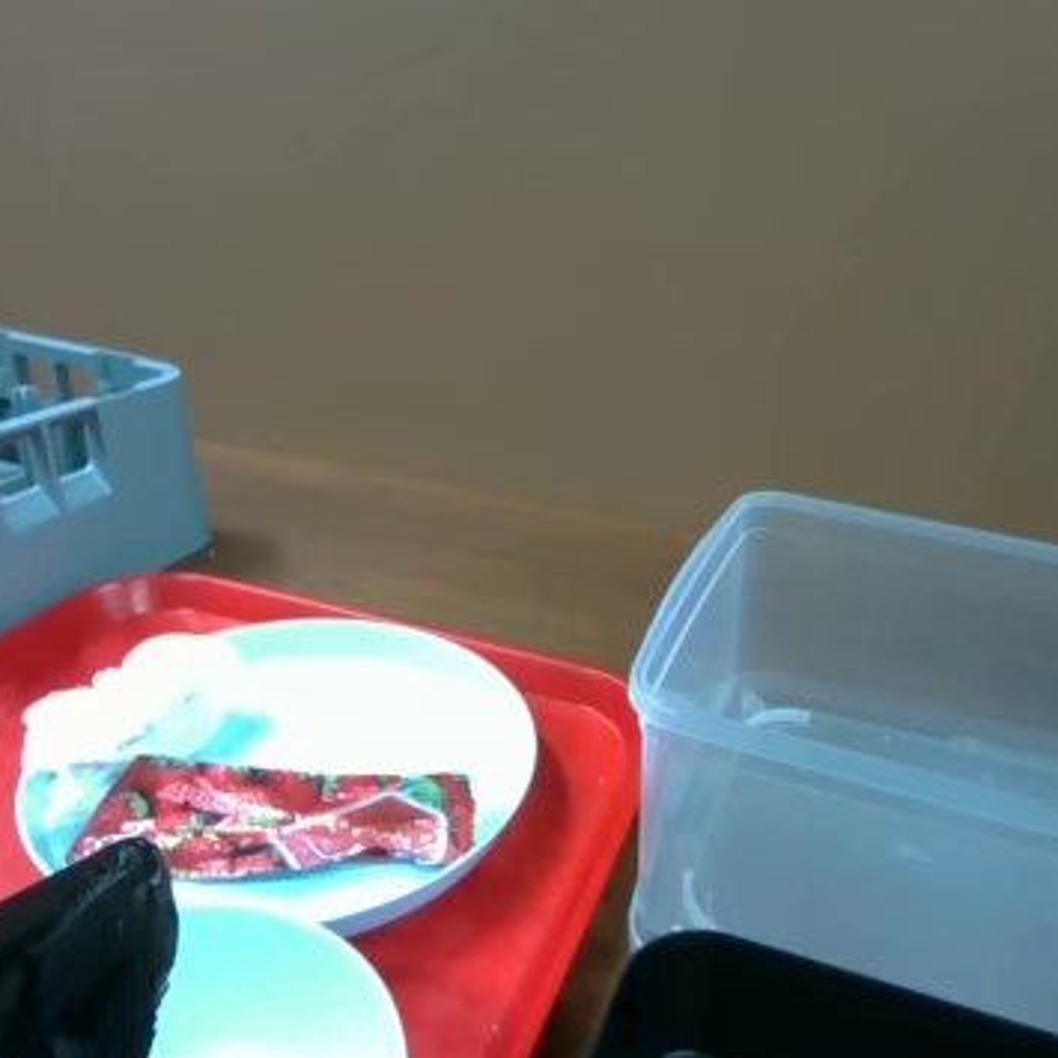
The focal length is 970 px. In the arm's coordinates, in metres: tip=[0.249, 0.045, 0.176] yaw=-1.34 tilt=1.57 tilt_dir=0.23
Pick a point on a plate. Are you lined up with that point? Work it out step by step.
Plate: pixel (275, 758)
Going straight down, the gripper lands: below the image
Offset right in the image ~ -0.128 m
Offset up in the image ~ 0.239 m
Image right, in the arm's axes = (cos(yaw), sin(yaw)) = (cos(-1.34), sin(-1.34)) = (0.229, -0.973)
Image up, in the arm's axes = (-sin(yaw), cos(yaw)) = (0.973, 0.229)
Move = offset right * image right + offset up * image up = -0.128 * (0.229, -0.973) + 0.239 * (0.973, 0.229) = (0.203, 0.179) m
Target = tip + move = (0.249, 0.045) + (0.203, 0.179) = (0.452, 0.224) m
Length of the move = sqrt(0.203**2 + 0.179**2) = 0.271 m
Lined up (within 0.02 m)? 0.271 >= 0.02, so no
